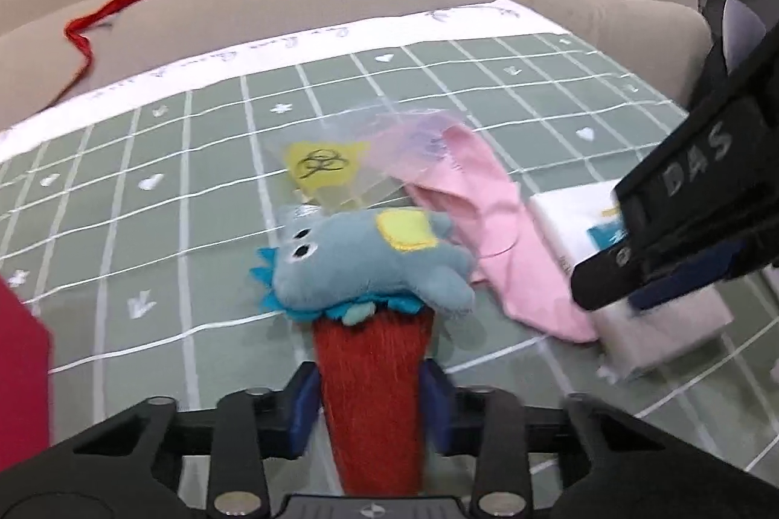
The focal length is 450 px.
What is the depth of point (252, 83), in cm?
32.7
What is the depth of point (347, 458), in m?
0.126
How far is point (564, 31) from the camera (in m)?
0.394
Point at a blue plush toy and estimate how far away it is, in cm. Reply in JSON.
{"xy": [344, 264], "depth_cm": 14.9}
